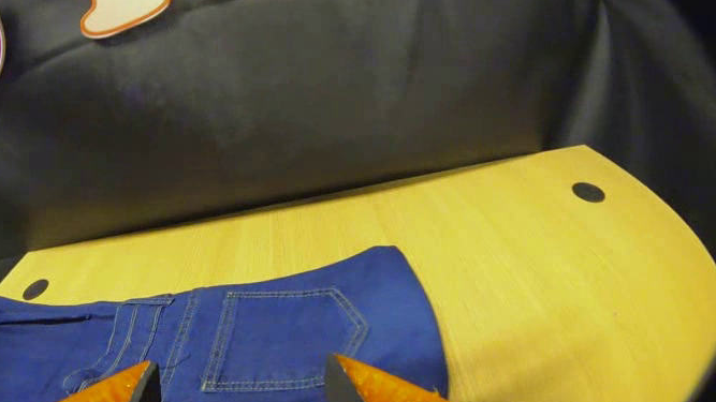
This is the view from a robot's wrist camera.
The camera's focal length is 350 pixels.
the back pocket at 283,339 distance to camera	26.0 cm
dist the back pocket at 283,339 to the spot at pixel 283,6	41.9 cm
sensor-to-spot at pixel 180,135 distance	40.3 cm
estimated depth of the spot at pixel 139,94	35.4 cm
